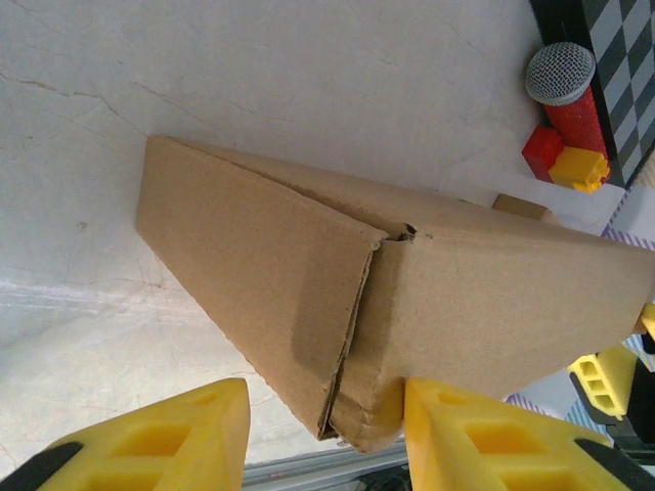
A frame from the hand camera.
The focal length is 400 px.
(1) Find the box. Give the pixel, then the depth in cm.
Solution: (462, 296), 9.6 cm
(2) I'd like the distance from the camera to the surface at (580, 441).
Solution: It's roughly 6.2 cm from the lens.
